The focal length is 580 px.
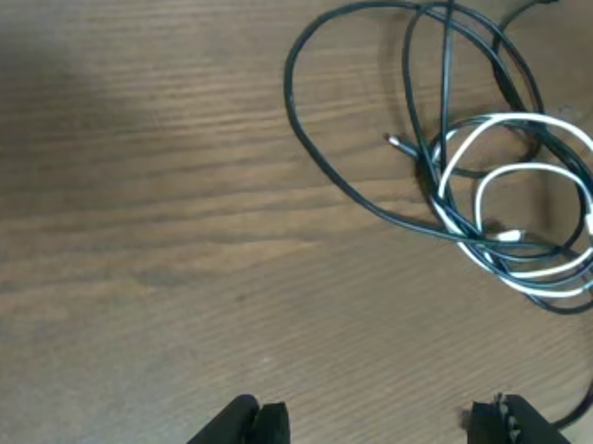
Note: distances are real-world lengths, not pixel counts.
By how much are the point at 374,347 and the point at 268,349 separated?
0.066 meters

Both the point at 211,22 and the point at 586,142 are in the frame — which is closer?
the point at 211,22

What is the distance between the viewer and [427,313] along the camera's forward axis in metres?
0.362

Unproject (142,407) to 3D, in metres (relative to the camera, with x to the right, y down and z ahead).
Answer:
(-0.074, 0.090, 0.292)

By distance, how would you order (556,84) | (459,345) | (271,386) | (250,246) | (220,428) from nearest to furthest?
1. (220,428)
2. (271,386)
3. (250,246)
4. (459,345)
5. (556,84)

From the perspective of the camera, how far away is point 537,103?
1.508 feet

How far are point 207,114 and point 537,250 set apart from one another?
25.4 cm

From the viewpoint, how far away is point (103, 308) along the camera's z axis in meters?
0.300

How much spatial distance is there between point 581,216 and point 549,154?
5.7 cm

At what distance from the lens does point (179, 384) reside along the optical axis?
0.986ft

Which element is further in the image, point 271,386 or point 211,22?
point 211,22

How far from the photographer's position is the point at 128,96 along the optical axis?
13.33 inches

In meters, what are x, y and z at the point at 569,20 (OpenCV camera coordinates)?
(0.257, -0.191, 0.512)

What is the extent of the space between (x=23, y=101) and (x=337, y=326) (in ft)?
0.674

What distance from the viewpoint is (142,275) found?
12.25 inches

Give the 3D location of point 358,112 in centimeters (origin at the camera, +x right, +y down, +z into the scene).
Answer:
(4.3, -7.5, 39.2)

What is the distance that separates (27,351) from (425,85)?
0.999 ft

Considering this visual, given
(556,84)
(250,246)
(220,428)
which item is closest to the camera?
(220,428)

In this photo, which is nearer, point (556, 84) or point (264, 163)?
point (264, 163)

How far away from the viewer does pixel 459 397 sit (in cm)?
35.3

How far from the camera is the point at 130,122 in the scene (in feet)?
1.097

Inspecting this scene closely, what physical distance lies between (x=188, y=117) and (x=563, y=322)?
0.972 feet

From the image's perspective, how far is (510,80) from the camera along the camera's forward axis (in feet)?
1.470
